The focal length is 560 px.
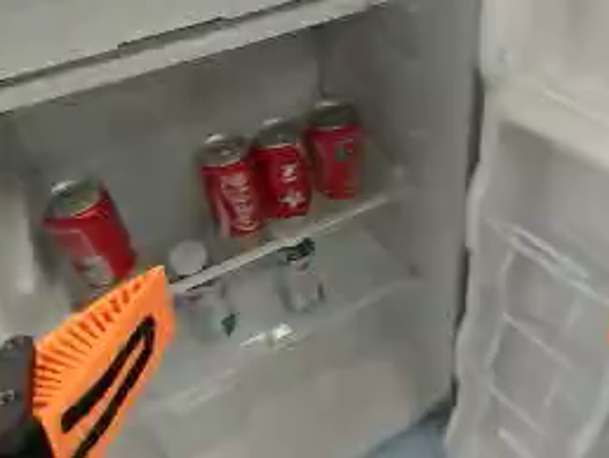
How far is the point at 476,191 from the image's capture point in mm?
445

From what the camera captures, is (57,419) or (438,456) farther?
(438,456)

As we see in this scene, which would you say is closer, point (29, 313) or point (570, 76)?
point (570, 76)

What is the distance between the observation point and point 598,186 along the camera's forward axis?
0.362 meters

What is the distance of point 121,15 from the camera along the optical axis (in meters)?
0.406

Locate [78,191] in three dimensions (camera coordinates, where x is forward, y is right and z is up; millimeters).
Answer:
(561, -206, 38)

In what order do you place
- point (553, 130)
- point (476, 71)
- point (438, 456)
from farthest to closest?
point (438, 456) → point (476, 71) → point (553, 130)

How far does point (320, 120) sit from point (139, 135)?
0.286 metres

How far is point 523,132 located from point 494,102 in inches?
1.31

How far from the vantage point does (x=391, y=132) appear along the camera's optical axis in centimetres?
65.1

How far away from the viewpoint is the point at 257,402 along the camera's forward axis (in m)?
0.893

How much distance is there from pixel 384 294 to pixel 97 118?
43.8cm

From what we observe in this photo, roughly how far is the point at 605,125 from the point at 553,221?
0.350 ft

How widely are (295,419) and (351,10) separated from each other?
2.033 ft

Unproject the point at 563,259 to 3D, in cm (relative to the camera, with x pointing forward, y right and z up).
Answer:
(41.0, 19.7, -2.4)

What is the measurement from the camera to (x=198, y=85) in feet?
2.487

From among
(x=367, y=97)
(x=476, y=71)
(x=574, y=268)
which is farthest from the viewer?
(x=367, y=97)

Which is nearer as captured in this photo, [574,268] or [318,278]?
[574,268]

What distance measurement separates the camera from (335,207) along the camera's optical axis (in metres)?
0.653

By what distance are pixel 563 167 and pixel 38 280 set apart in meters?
0.466

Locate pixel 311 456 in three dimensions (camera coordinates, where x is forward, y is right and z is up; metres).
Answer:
(0.841, 0.015, -0.318)

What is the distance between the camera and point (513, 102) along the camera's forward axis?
37.1cm

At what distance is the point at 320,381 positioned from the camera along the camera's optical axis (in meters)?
0.915
